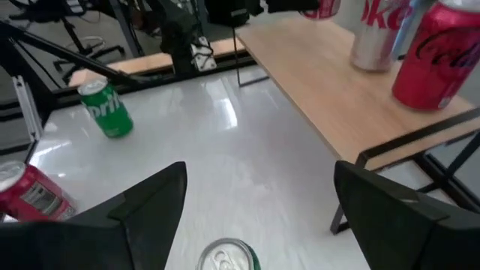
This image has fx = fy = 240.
- Would moving the gripper right in the camera's view bring it closer to the red can at <442, 57>?
A) yes B) no
- A
- If the red can at <442, 57> were picked up and set down right beside the red-sided can at <327, 10>, would it have moved mostly toward the camera or away from the camera?
A) away from the camera B) toward the camera
- A
- Would nudging the camera rightward bring the red-sided can at <327, 10> closer to the middle of the view?
A) no B) yes
- B
- If a background remover erased everything farther away than the nearer of the red-sided can at <327, 10> and the red can at <442, 57>, would the red-sided can at <327, 10> survive?
A) yes B) no
- B
- With y measured upward from the image's bottom edge, which of the silver can at <387, 15> or the red can at <442, 57> comes first when sorting by y ascending?
A) the silver can B) the red can
- B
- Scrolling through this picture from its upper end, which of the red can at <442, 57> or the silver can at <387, 15> do you come across first?
A) the red can B) the silver can
- B
